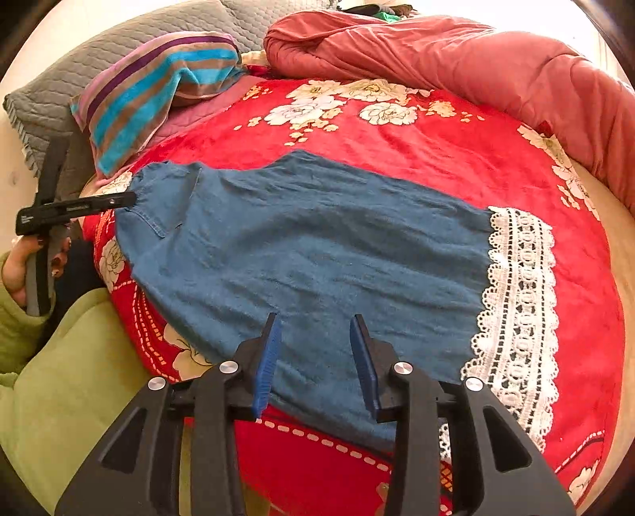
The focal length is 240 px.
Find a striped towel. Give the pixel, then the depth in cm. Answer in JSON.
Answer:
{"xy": [159, 91], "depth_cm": 44.1}

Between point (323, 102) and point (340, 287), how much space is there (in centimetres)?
44.8

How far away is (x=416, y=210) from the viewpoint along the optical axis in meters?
0.198

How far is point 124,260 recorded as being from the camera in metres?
0.234

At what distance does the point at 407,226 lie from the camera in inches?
7.45

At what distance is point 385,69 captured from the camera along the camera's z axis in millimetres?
456

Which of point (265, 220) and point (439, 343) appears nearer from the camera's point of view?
point (439, 343)

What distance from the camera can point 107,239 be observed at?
273mm

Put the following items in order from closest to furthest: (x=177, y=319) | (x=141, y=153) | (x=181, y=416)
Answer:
(x=181, y=416) → (x=177, y=319) → (x=141, y=153)

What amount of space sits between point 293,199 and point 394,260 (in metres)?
0.116

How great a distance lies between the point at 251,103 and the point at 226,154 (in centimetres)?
31.4

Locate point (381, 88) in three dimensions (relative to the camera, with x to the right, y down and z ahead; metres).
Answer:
(0.155, -0.407, 0.451)

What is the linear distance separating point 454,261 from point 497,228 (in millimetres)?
59

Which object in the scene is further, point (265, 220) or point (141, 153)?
point (141, 153)

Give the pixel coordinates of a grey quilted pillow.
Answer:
(60, 103)

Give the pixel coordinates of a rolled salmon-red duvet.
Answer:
(476, 60)

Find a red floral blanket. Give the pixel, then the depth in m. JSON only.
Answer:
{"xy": [417, 151], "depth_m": 0.285}

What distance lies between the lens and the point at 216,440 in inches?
1.77

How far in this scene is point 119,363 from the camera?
186mm

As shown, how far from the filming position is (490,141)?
28.3 cm

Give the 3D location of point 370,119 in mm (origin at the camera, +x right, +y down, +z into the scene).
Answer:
(96, -244, 359)

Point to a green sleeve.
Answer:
[20,331]
